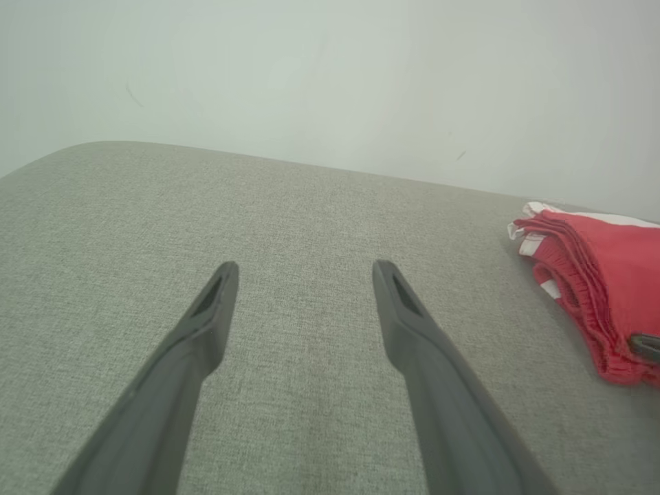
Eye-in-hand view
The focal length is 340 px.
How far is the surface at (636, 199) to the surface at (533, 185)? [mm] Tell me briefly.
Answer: Looks like 205 millimetres.
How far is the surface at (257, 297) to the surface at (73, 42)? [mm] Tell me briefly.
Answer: Looks like 610 millimetres.
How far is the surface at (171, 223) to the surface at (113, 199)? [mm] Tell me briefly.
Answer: Looks like 78 millimetres.
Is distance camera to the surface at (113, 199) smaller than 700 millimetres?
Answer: yes
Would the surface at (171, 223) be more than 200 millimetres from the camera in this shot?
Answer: yes
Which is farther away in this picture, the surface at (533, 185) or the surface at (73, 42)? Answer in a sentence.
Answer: The surface at (533, 185) is the farther one.
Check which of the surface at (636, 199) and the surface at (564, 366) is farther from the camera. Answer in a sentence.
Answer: I think the surface at (636, 199).
